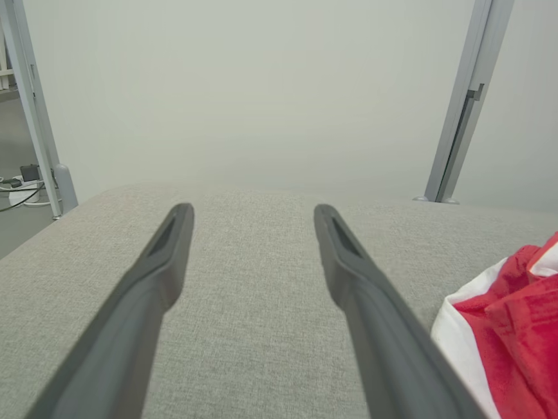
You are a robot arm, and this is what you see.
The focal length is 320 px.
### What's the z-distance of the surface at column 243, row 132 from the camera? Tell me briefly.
About 73.6 cm.

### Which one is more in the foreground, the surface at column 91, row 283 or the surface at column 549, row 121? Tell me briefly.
The surface at column 91, row 283, I think.

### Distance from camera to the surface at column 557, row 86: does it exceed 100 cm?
Nope.

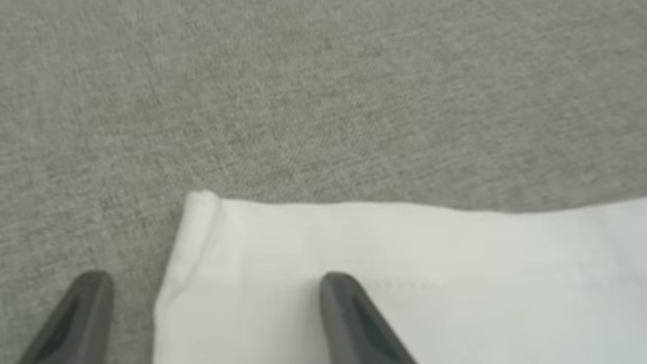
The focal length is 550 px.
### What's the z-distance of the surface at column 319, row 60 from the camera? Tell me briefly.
About 14.0 cm.

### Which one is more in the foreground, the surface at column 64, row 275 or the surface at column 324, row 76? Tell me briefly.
The surface at column 64, row 275, I think.

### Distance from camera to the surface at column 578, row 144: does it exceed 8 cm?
Yep.

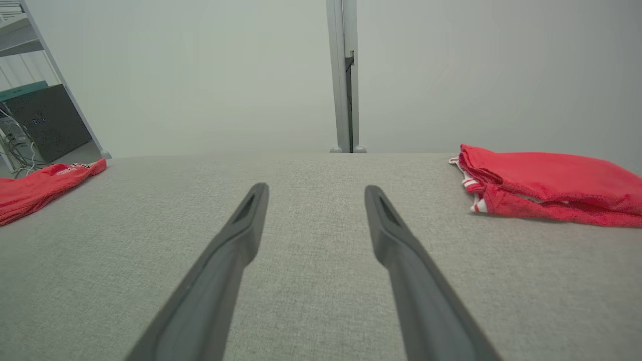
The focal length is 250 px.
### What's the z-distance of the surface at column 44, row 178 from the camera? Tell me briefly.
About 41.2 cm.

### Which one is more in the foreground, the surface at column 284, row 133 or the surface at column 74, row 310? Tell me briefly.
The surface at column 74, row 310, I think.

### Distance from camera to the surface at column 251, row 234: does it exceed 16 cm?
Nope.

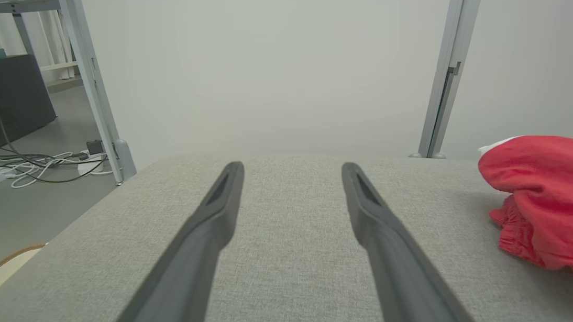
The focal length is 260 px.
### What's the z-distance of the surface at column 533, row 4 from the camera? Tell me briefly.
About 52.1 cm.

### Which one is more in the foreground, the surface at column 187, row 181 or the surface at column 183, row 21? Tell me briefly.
The surface at column 187, row 181, I think.

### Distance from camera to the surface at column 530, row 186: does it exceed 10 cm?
Yep.

